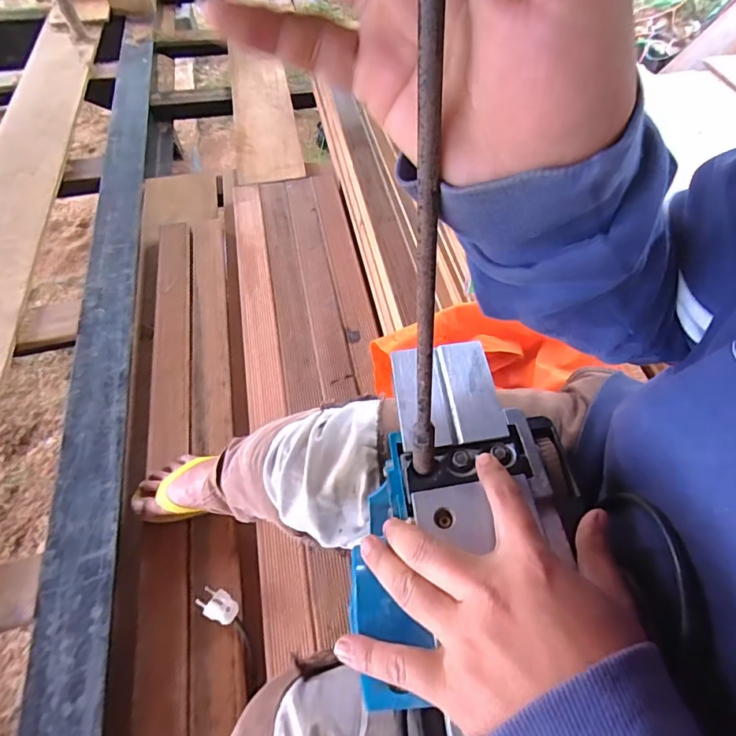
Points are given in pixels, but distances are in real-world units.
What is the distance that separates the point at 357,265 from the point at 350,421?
0.740 m

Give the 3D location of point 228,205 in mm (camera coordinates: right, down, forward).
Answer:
(-381, -458, 1287)

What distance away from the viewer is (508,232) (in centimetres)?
17.0

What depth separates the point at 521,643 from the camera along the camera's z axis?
0.216m

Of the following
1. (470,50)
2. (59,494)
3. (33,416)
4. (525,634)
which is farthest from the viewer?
(33,416)

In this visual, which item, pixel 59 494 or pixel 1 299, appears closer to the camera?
pixel 59 494

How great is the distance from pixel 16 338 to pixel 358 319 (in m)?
0.663

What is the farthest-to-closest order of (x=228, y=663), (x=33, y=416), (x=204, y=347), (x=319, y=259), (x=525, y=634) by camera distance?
1. (x=33, y=416)
2. (x=319, y=259)
3. (x=204, y=347)
4. (x=228, y=663)
5. (x=525, y=634)

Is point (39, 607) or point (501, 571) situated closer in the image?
point (501, 571)

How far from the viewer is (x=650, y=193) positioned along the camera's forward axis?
0.513 feet

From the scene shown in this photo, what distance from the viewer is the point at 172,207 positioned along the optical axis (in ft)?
4.130

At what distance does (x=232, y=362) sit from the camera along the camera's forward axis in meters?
0.988

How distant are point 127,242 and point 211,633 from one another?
33.41 inches

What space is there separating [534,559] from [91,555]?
2.477ft

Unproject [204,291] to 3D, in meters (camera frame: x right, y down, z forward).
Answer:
(-0.376, -0.188, 1.118)

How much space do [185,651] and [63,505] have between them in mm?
293

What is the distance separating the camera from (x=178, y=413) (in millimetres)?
936

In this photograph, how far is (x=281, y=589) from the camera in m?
0.769

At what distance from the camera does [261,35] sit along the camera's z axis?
15.3 centimetres

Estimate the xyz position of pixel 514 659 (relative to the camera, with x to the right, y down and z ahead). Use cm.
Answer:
(6.5, 12.5, 21.4)

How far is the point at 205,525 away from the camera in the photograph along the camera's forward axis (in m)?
0.857

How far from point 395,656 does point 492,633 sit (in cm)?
5.5

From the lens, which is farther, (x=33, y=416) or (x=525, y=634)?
(x=33, y=416)
